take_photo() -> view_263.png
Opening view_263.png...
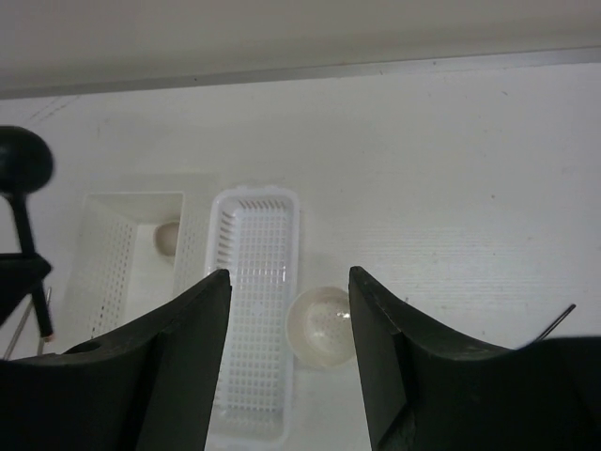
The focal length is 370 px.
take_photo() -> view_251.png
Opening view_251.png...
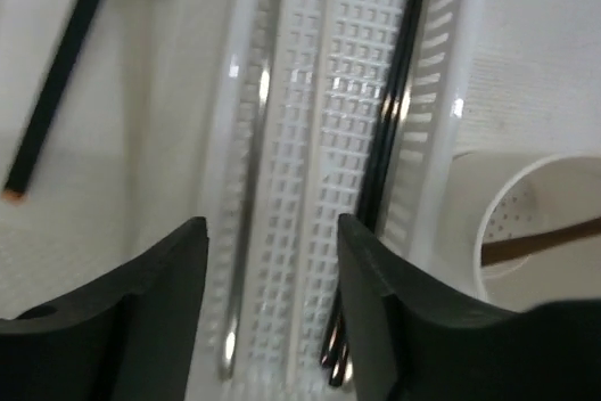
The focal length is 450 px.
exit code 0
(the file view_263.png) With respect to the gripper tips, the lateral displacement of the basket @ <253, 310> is 5 cm left.
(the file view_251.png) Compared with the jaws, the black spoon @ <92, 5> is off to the left.
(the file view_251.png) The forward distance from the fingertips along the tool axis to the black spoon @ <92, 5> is 10 cm.
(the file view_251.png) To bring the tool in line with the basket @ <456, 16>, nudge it right.
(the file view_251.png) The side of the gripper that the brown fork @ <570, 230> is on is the right.
